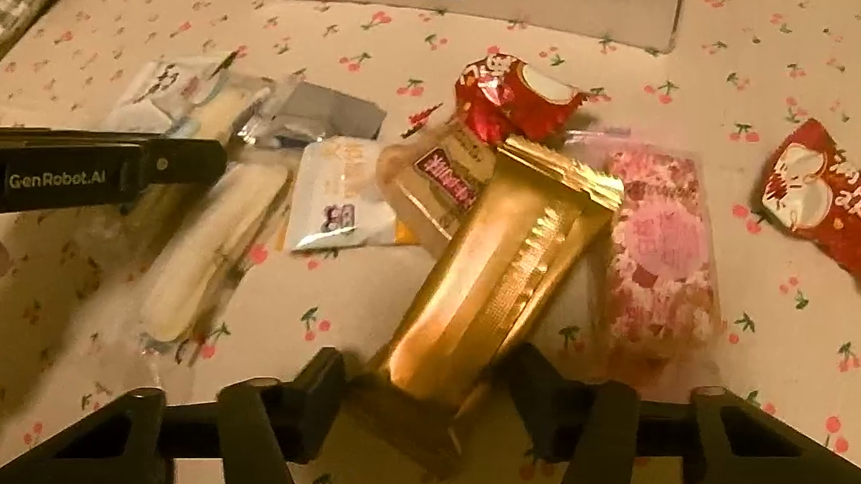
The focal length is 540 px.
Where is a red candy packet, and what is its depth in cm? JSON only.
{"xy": [836, 201], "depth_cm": 15.2}
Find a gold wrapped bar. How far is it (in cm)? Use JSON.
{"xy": [499, 264], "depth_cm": 15.0}
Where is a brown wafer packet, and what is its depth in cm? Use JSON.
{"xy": [433, 190], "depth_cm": 17.3}
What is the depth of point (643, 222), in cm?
15.8
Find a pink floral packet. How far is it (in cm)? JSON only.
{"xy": [662, 248], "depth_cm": 15.2}
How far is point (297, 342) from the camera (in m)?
0.178
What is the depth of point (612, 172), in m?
0.172
